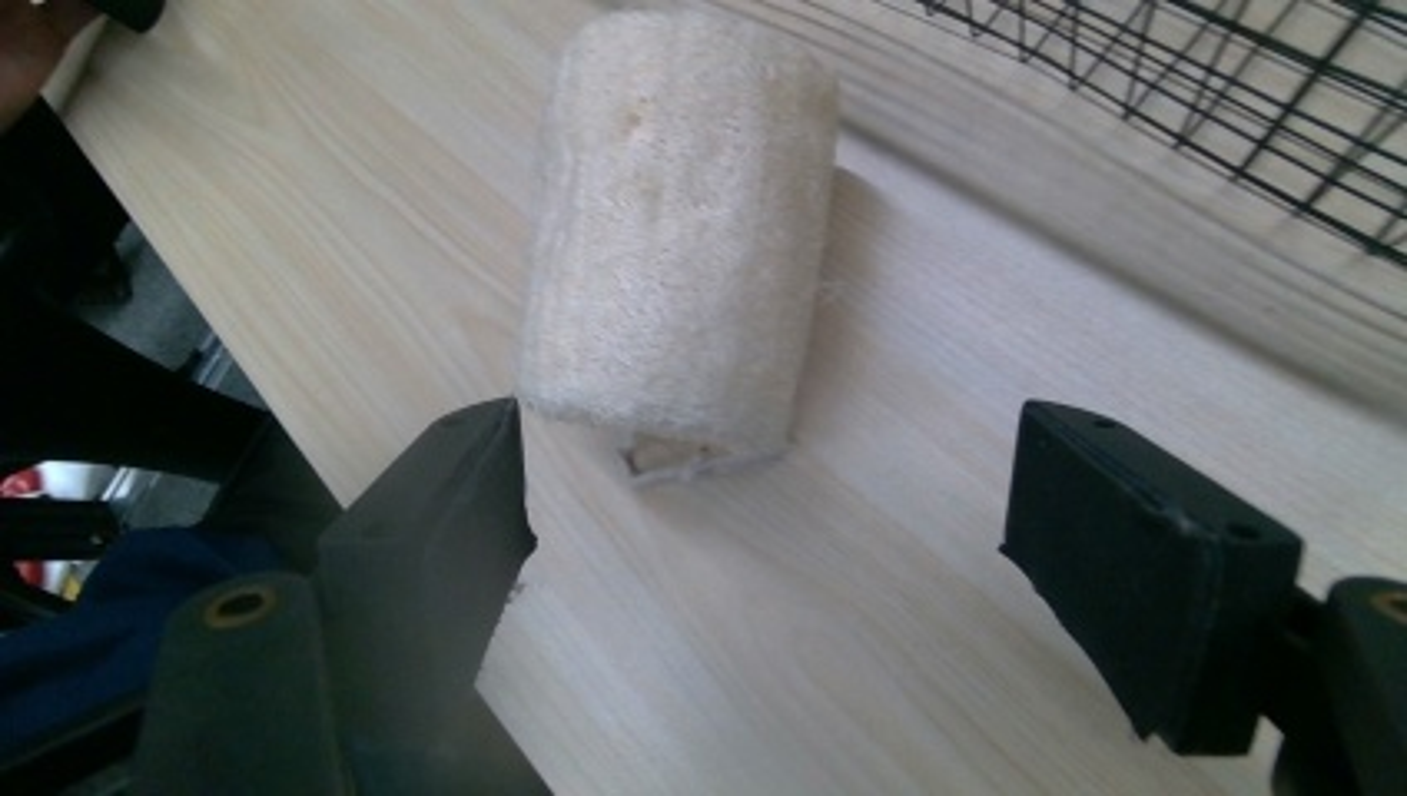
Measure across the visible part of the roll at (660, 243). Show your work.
Actual size ≈ 5.6 cm
Edges: (540, 230), (821, 261)
Apparent size = sqrt((821 - 540)^2 + (261 - 230)^2) = 283 px
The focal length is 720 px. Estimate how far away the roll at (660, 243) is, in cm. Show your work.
Distance = focal length * actual size / apparent size = 720 * 5.6 / 283 = 14.2 cm
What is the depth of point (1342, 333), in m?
0.14
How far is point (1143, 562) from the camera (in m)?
0.07
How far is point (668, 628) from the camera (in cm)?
17.8
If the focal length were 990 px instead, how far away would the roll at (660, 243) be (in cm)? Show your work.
Distance = focal length * actual size / apparent size = 990 * 5.6 / 283 = 19.6 cm
